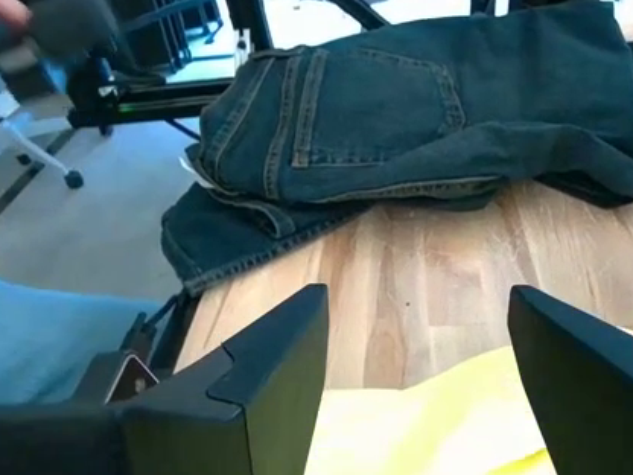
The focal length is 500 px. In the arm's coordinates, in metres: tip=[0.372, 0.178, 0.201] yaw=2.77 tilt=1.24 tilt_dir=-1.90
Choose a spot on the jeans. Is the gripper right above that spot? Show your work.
Jeans: pixel (410, 116)
Going straight down, the gripper lands: below the image
Offset right in the image ≈ -0.001 m
Offset up in the image ≈ 0.360 m
Image right, in the arm's axes = (cos(yaw), sin(yaw)) = (cos(2.77), sin(2.77)) = (-0.932, 0.363)
Image up, in the arm's axes = (-sin(yaw), cos(yaw)) = (-0.363, -0.932)
Move = offset right · image right + offset up · image up = -0.001 · (-0.932, 0.363) + 0.360 · (-0.363, -0.932) = (-0.130, -0.336) m
New position = tip + move = (0.372, 0.178) + (-0.130, -0.336) = (0.242, -0.158) m
Distance to move = √((-0.130)² + (-0.336)²) = 0.360 m
Lined up (within 0.02 m)? 0.360 ≥ 0.02, so no
